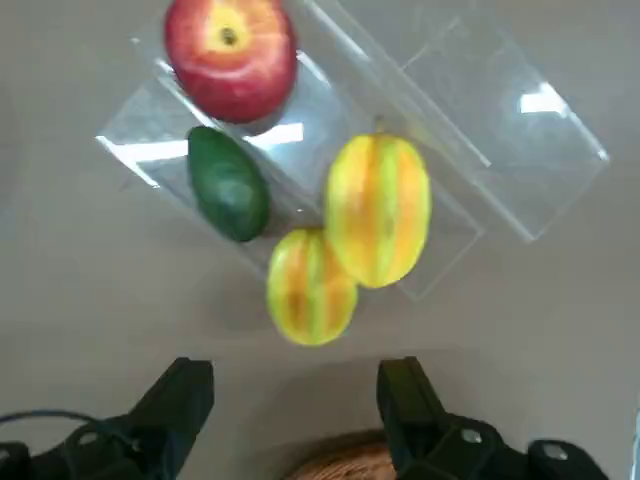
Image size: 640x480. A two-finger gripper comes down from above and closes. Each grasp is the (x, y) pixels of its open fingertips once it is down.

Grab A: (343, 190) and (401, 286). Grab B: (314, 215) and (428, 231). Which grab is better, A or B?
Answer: B

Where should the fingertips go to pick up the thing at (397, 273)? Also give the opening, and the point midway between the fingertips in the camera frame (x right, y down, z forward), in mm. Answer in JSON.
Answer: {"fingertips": [[310, 208], [437, 212]], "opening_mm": 90, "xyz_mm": [36, -23, 267]}

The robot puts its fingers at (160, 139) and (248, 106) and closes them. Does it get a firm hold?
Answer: No

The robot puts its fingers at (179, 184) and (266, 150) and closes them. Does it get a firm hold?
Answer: Yes

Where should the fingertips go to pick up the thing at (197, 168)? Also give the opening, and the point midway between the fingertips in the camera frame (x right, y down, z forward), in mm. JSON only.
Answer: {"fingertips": [[185, 197], [274, 167]], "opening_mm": 78, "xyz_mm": [-77, -51, 319]}

